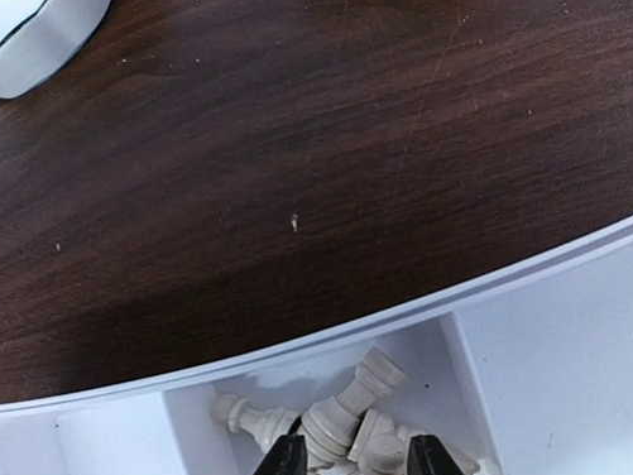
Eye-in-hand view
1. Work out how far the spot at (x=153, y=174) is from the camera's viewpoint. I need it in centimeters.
16.1
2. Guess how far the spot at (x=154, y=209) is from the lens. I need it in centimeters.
15.8
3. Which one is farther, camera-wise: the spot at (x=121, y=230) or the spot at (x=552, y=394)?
spot at (x=121, y=230)
